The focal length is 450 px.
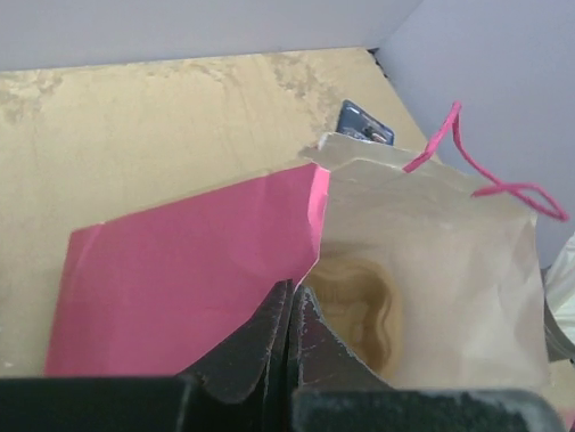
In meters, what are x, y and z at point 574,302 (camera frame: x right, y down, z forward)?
(0.315, 0.095, 0.462)

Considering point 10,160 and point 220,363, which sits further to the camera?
point 10,160

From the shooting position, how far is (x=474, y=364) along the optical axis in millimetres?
286

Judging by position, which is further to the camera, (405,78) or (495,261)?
(405,78)

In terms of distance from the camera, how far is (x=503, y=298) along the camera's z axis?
0.282 meters

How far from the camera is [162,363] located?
0.601 feet

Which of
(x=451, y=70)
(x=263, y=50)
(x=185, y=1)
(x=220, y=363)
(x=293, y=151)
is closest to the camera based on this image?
(x=220, y=363)

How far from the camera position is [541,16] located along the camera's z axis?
0.641 meters

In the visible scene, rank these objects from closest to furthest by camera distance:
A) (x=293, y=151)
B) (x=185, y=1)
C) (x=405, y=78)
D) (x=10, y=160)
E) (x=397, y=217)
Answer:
(x=397, y=217), (x=10, y=160), (x=185, y=1), (x=293, y=151), (x=405, y=78)

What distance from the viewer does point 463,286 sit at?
29.9cm

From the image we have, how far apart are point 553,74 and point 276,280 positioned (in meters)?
0.692

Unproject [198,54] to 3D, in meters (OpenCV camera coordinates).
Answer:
(-0.114, -0.209, 0.581)

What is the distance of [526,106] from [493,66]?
8.6cm

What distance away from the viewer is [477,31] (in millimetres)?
716

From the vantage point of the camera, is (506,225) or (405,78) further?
(405,78)

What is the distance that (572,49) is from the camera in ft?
2.048

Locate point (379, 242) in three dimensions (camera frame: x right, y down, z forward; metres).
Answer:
(0.067, 0.019, 0.319)

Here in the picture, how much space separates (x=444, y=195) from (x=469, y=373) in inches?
4.93

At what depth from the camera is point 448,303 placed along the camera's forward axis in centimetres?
30.6

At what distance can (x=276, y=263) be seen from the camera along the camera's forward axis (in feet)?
0.495

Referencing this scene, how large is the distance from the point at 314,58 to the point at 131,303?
0.593 m

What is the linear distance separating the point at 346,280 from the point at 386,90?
1.751 ft

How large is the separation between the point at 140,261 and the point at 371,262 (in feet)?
0.598
